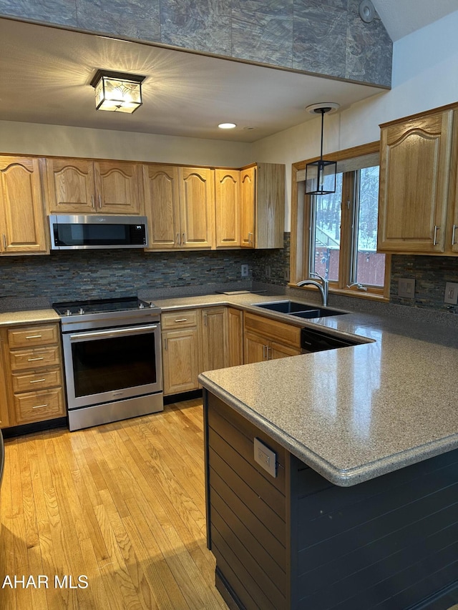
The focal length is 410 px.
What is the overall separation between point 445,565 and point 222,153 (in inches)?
151

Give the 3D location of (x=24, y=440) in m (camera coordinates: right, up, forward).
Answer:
(-1.55, -1.03, 3.14)

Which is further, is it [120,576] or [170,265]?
[170,265]

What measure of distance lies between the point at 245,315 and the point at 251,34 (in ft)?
6.80

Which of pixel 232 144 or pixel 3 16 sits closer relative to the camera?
pixel 3 16

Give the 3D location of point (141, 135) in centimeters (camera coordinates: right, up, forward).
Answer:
(-82, 158, 386)

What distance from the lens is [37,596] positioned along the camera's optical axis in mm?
1769

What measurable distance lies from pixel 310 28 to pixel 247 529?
2584 mm

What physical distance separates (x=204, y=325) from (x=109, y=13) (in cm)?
242

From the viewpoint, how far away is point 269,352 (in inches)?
130

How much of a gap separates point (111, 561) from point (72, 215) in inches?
96.6

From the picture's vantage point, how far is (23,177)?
10.5 ft

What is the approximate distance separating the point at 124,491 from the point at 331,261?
2416mm

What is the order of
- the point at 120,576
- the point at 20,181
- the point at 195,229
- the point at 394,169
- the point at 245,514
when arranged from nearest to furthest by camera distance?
the point at 245,514 → the point at 120,576 → the point at 394,169 → the point at 20,181 → the point at 195,229

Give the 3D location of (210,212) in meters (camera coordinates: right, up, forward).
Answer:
(-0.17, 0.88, 3.96)

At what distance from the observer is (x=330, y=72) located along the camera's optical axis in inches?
96.9

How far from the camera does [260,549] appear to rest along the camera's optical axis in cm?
143

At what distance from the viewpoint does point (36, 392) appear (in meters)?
3.19

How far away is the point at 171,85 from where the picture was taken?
102 inches

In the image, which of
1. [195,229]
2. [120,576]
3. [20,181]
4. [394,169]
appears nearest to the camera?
[120,576]

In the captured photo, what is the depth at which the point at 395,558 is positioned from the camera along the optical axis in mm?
1465

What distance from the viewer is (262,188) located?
12.6ft

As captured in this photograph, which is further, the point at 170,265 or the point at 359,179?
the point at 170,265
